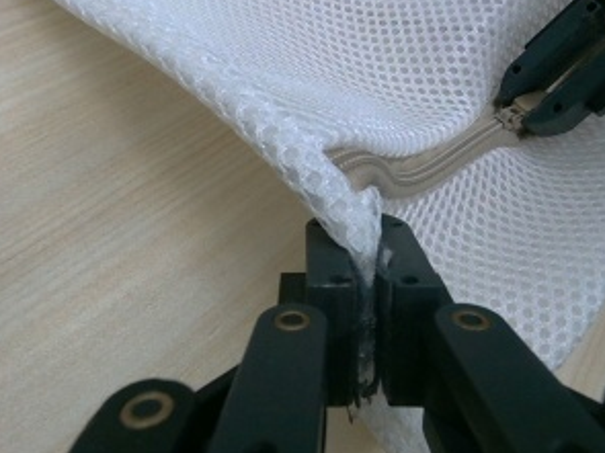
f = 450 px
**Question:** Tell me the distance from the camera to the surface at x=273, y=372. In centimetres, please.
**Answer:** 6.1

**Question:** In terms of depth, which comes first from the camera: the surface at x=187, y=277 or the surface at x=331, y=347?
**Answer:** surface at x=331, y=347

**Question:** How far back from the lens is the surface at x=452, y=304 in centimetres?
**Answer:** 7.3

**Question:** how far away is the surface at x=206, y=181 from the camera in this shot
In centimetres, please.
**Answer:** 13.9

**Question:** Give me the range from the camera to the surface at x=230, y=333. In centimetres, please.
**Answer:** 12.2

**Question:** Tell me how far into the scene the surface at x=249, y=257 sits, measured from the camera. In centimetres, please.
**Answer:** 13.2

